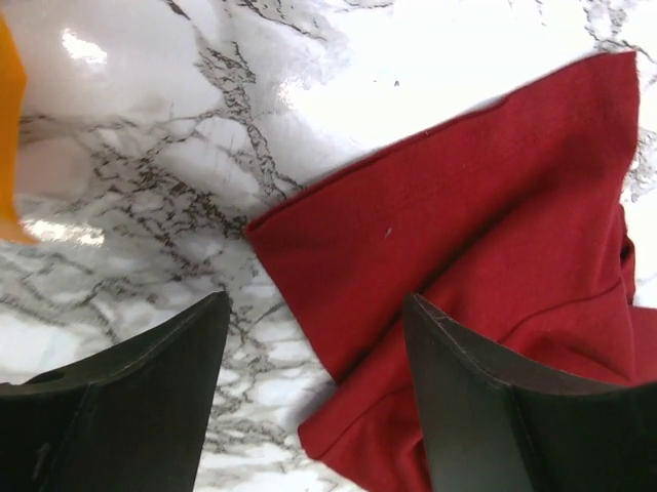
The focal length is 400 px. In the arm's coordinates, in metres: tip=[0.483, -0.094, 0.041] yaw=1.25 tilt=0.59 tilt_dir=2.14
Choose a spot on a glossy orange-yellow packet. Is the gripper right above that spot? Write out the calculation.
Glossy orange-yellow packet: pixel (7, 148)
Going straight down, the gripper lands at: (296, 277)
Error right in the image ≈ -0.084 m
Error up in the image ≈ 0.060 m
Image right, in the arm's axes = (cos(yaw), sin(yaw)) = (cos(1.25), sin(1.25)) = (0.315, 0.949)
Image up, in the arm's axes = (-sin(yaw), cos(yaw)) = (-0.949, 0.315)
Move = error right · image right + error up · image up = -0.084 · (0.315, 0.949) + 0.060 · (-0.949, 0.315) = (-0.083, -0.061) m
New position = tip + move = (0.483, -0.094) + (-0.083, -0.061) = (0.400, -0.155) m
Distance to move = √((-0.083)² + (-0.061)²) = 0.103 m
Lined up (within 0.02 m)? 0.103 ≥ 0.02, so no
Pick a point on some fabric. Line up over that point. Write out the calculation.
Fabric: pixel (489, 214)
Going straight down, the gripper lands at: (296, 277)
Error right in the image ≈ 0.089 m
Error up in the image ≈ 0.018 m
Image right, in the arm's axes = (cos(yaw), sin(yaw)) = (cos(1.25), sin(1.25)) = (0.315, 0.949)
Image up, in the arm's axes = (-sin(yaw), cos(yaw)) = (-0.949, 0.315)
Move = error right · image right + error up · image up = 0.089 · (0.315, 0.949) + 0.018 · (-0.949, 0.315) = (0.011, 0.090) m
New position = tip + move = (0.483, -0.094) + (0.011, 0.090) = (0.494, -0.004) m
Distance to move = √(0.011² + 0.090²) = 0.091 m
Lined up before moving (within 0.02 m)? 0.091 ≥ 0.02, so no
